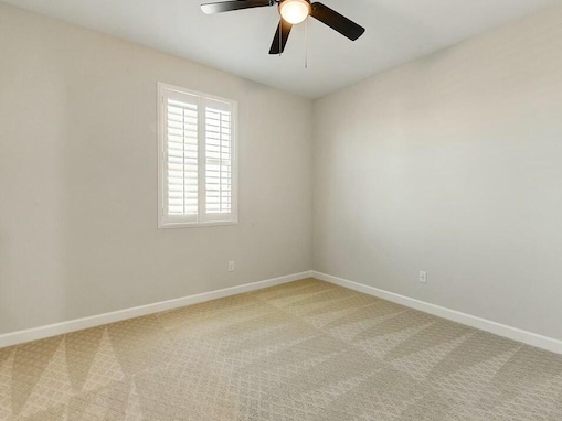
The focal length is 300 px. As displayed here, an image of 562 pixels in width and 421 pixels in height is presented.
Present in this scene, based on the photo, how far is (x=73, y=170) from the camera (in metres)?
2.76

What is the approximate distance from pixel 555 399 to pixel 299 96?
419 centimetres

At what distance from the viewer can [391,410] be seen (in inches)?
68.1

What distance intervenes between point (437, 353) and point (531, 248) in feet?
4.00

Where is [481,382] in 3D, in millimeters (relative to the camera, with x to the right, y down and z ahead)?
(1350, 1161, 1975)

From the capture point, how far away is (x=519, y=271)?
260 cm

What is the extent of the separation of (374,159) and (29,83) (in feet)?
11.6

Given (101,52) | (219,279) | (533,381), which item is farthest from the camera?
(219,279)

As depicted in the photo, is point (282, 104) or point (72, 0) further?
point (282, 104)

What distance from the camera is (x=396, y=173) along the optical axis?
3.57m

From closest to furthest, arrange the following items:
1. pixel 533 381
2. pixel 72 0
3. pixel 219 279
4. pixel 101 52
pixel 533 381
pixel 72 0
pixel 101 52
pixel 219 279

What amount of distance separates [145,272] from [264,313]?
1326 mm

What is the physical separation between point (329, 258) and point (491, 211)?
222 centimetres

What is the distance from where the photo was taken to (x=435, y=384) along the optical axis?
6.46 ft

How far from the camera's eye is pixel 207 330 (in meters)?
2.83

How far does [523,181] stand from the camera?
256 cm

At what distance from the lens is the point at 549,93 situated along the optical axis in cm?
243

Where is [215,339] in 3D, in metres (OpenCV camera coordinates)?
(-0.57, 1.14, 2.63)

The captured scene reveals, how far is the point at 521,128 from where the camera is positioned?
2575 millimetres

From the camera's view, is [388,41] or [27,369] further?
[388,41]

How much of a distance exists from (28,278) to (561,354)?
4.42m

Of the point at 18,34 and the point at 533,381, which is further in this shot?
the point at 18,34

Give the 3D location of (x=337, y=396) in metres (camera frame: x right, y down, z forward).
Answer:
(0.35, 1.16, 1.86)
